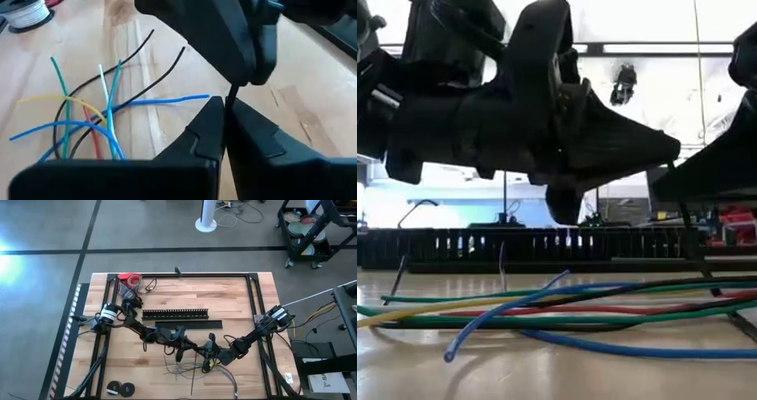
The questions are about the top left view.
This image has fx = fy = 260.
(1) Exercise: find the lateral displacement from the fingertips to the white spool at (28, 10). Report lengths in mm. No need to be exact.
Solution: left 259 mm
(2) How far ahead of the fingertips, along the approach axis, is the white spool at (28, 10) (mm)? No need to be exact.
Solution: 261 mm
